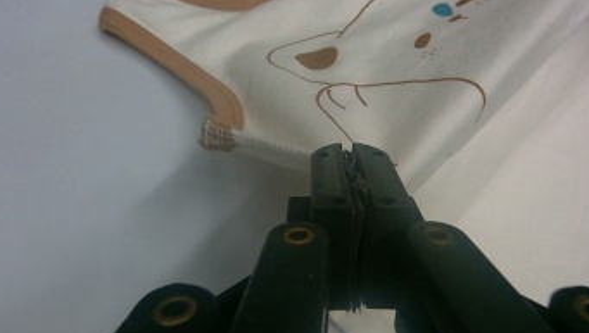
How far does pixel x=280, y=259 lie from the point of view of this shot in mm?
About 66 millimetres.
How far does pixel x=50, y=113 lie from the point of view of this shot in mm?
About 187 millimetres.
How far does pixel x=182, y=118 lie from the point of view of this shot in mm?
About 189 millimetres.
